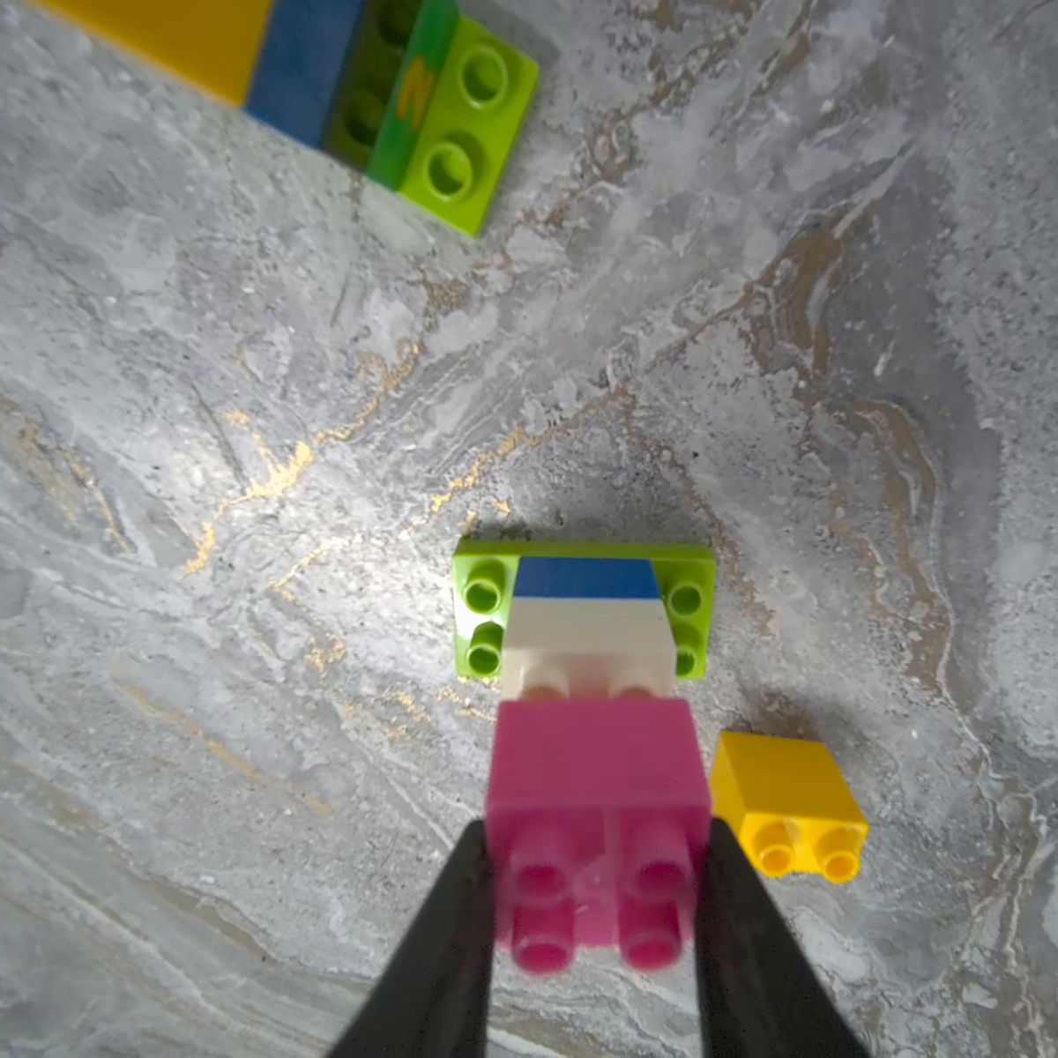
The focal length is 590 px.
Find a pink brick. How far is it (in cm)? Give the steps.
Pixel: (595, 784)
Edges: (486, 839), (708, 831)
Size in pixels = sqrt((708 - 486)^2 + (839 - 831)^2) = 222 px
True size: about 3.1 cm
Depth = focal length * true size / size in pixels = 590 * 3.1 / 222 = 8.2 cm
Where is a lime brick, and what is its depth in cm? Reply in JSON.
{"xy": [483, 560], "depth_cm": 14.2}
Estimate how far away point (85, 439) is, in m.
0.137
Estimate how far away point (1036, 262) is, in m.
0.134
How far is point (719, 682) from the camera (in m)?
0.166
